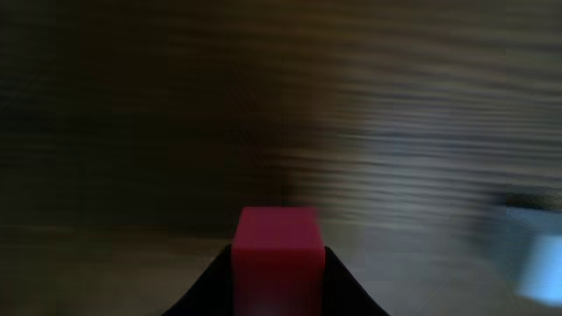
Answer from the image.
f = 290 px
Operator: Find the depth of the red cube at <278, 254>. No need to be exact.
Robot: 3 inches
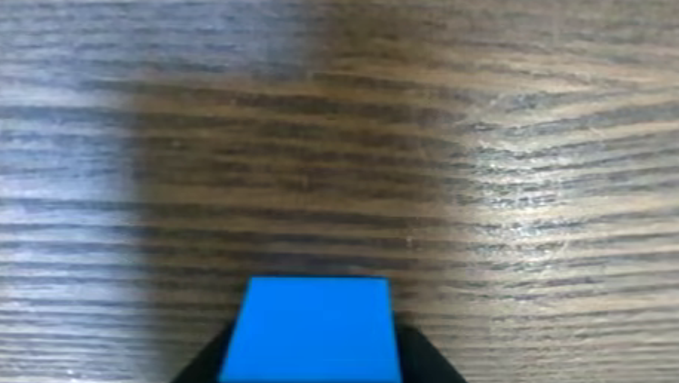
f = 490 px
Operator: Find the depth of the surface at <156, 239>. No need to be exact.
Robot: 3 inches
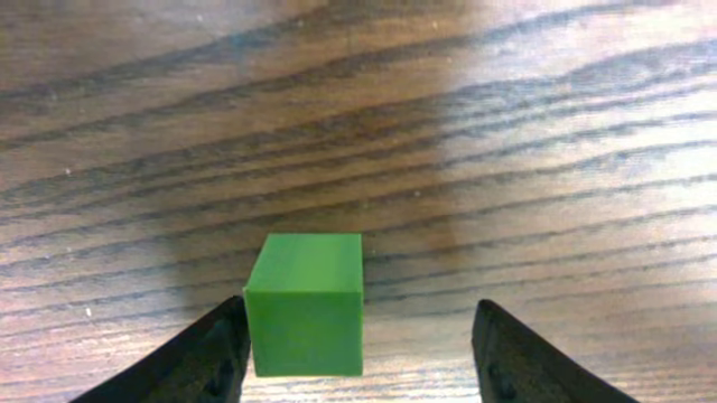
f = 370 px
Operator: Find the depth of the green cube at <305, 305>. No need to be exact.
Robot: 3 inches
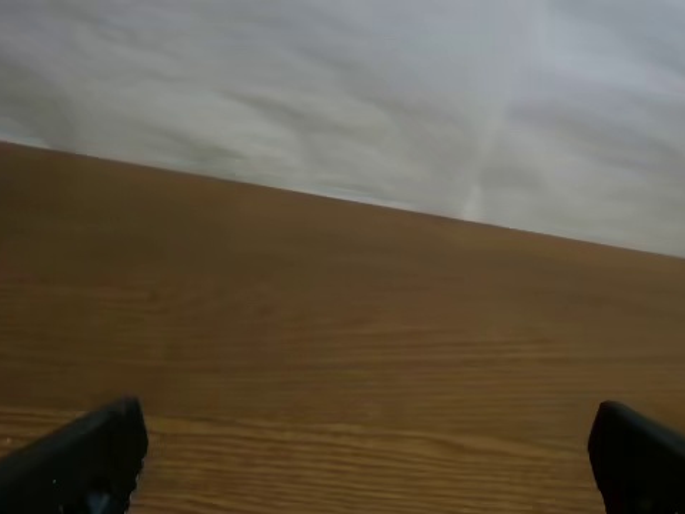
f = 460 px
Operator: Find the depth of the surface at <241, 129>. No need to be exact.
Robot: 23 inches
